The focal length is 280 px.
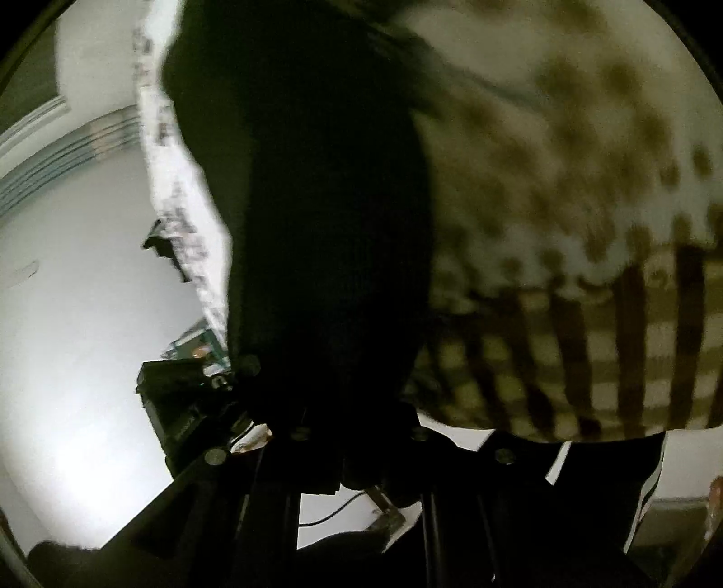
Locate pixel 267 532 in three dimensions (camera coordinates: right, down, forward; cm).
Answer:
(-2.1, 5.0, 4.5)

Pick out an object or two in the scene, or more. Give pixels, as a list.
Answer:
- white floor (68, 316)

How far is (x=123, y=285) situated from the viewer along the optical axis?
1267 millimetres

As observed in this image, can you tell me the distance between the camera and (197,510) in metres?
0.044

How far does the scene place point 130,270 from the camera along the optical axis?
1.310 metres

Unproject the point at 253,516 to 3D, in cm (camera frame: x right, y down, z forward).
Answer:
(-2.5, 4.8, 4.9)

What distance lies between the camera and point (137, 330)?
130.5 cm

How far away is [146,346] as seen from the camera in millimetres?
1332

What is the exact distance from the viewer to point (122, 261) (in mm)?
1272

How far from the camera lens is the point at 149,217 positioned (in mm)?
1422

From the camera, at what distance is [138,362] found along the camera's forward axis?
127.9 cm

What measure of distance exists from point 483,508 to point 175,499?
0.256 feet
